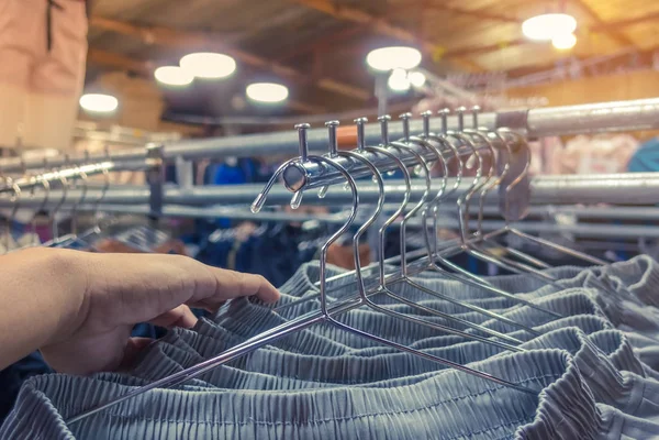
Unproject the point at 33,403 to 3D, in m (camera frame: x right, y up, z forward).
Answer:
(-0.18, -0.11, 0.35)

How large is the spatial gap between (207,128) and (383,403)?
4.92 meters

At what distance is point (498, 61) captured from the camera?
4.76m

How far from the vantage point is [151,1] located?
351 centimetres

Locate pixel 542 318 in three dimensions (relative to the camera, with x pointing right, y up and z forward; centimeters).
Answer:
(20, -9, 53)

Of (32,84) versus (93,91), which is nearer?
(32,84)

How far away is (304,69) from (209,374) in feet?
16.5

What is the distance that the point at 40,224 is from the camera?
2.22m

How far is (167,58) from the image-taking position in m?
4.59

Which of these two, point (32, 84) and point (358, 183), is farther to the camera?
point (32, 84)

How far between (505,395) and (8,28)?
122 centimetres

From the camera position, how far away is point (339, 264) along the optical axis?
4.42ft

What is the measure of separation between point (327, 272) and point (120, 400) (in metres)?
0.32

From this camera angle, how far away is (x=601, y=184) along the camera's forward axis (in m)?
0.60

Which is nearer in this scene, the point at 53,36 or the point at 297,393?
the point at 297,393

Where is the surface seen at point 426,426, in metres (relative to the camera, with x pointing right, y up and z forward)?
(0.06, -0.14, 0.38)

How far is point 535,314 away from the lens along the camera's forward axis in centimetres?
54

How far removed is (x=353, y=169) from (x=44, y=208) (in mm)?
858

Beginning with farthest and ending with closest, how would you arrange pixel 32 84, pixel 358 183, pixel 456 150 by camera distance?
pixel 32 84, pixel 358 183, pixel 456 150

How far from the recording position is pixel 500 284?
0.70 metres

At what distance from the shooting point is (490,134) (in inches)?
24.5

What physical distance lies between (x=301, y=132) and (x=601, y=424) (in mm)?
291

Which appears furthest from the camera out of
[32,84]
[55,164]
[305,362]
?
[32,84]
